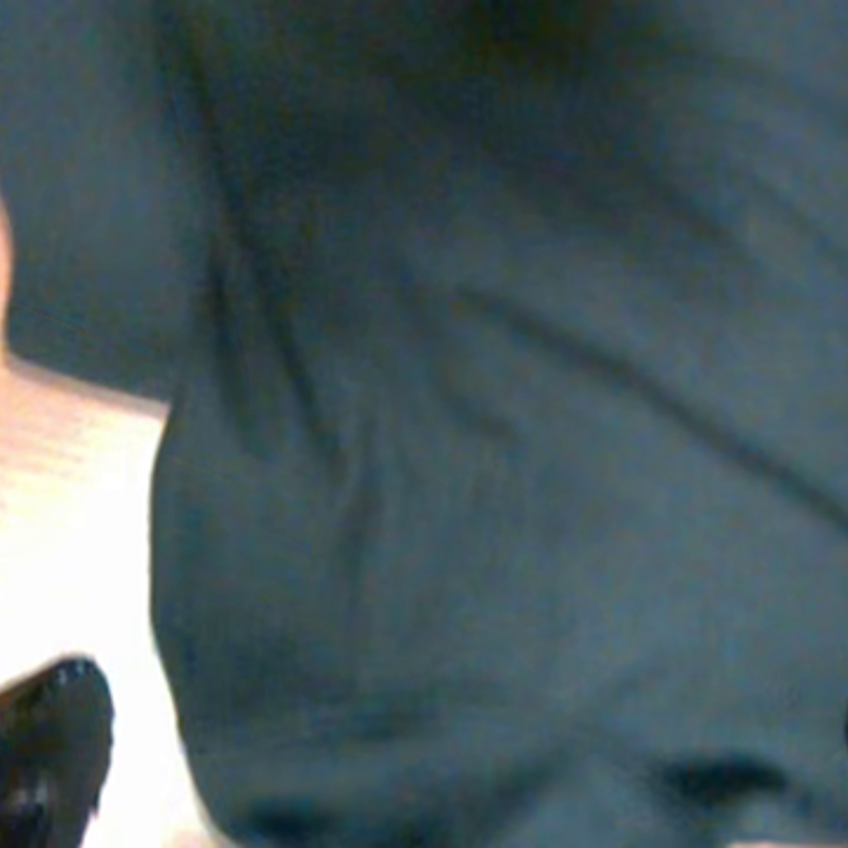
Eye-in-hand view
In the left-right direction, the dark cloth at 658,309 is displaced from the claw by 6.5 centimetres to the right.
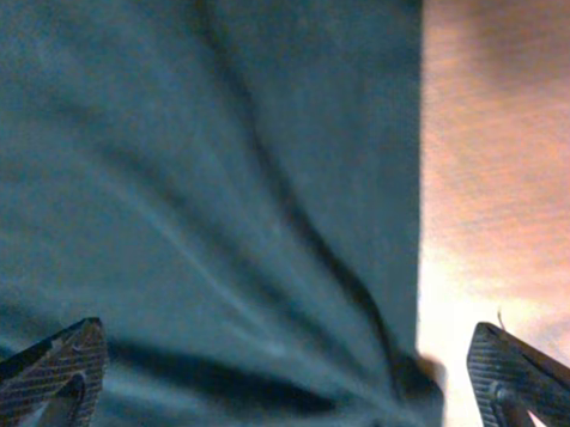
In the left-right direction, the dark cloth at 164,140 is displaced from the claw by 5.4 centimetres to the left.
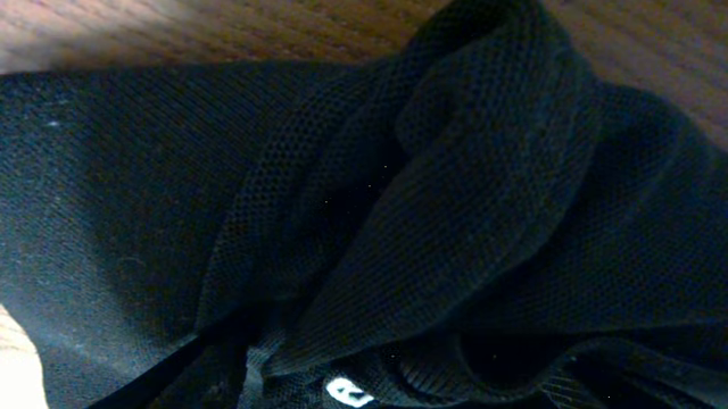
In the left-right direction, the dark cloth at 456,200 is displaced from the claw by 1.6 centimetres to the right.
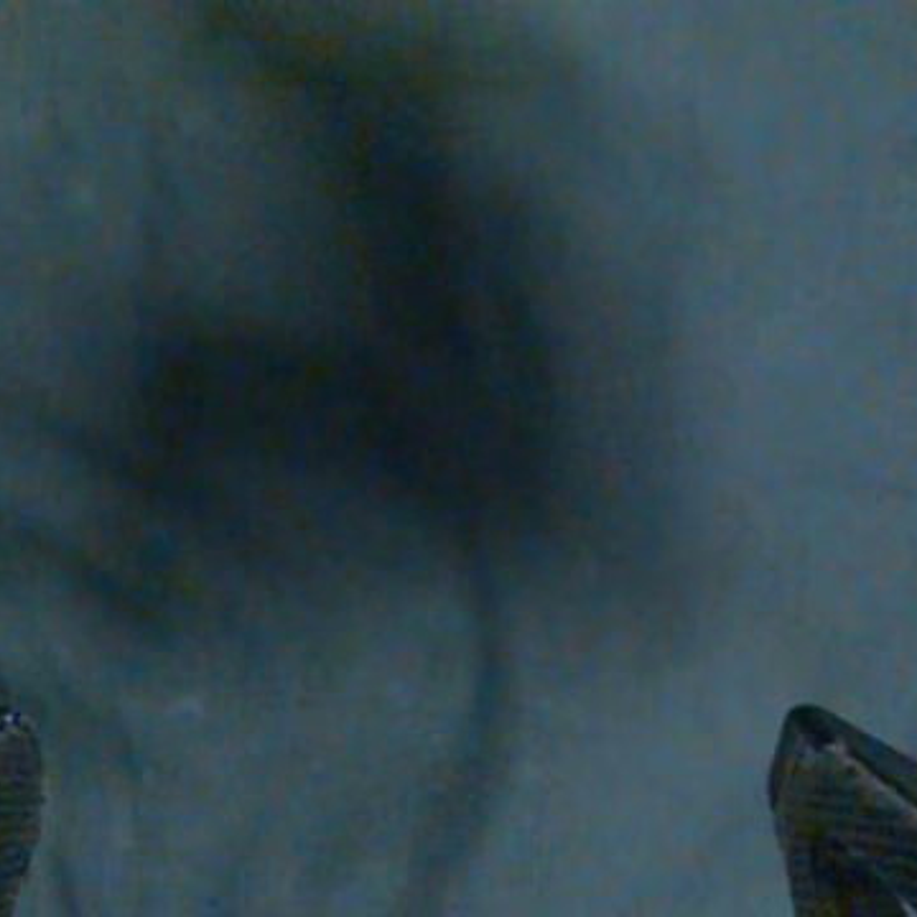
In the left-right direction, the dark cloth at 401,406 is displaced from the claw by 0.2 centimetres to the right.
